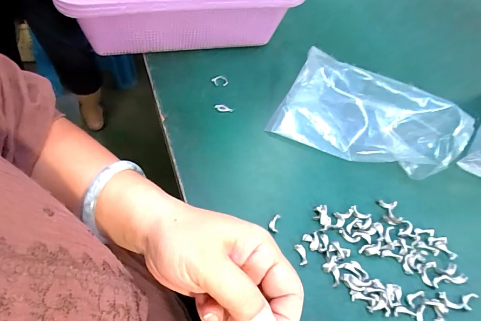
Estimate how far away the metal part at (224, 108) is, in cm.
38.4
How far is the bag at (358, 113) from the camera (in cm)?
36.2
